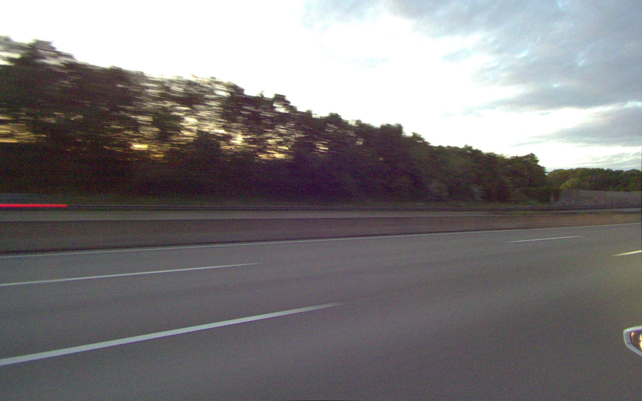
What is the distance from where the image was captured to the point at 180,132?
35724 mm

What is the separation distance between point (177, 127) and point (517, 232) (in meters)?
32.2

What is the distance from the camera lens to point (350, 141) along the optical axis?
1782 inches

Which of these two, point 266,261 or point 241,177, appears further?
point 241,177

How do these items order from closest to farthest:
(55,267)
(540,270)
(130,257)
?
(55,267)
(540,270)
(130,257)

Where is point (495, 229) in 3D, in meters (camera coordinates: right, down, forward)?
(10.51, 1.57, 20.12)

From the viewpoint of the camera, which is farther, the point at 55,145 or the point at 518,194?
the point at 518,194

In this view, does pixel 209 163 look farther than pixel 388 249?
Yes

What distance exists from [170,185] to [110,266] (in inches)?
1162

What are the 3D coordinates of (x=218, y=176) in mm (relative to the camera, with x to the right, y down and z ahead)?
(-11626, -2817, 36578)

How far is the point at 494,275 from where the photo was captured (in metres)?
7.05

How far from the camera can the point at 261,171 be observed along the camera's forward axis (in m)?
39.8

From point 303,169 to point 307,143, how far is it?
9.51 m

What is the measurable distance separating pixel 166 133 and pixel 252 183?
10.2m

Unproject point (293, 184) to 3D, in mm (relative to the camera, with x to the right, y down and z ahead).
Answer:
(-3658, -2175, 40272)

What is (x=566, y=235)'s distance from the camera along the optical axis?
17107mm

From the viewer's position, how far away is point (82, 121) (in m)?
30.8

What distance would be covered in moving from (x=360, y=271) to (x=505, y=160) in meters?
85.4

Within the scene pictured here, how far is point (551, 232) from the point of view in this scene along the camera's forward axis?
62.9ft

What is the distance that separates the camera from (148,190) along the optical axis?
3251 centimetres

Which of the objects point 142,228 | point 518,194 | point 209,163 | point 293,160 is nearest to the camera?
point 142,228

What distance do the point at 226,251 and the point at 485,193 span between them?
2558 inches

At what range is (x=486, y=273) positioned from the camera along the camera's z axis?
725 cm
